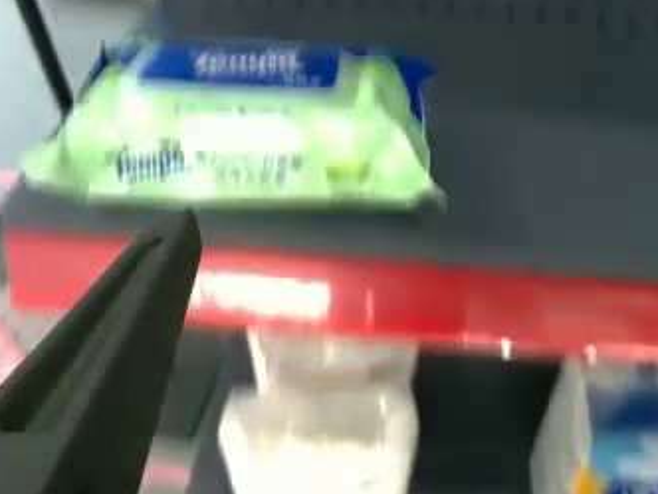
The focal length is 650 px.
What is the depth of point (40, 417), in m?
0.08
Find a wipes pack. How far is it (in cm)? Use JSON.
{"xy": [238, 125], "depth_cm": 31.4}
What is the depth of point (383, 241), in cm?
33.7
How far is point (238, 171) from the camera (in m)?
0.33
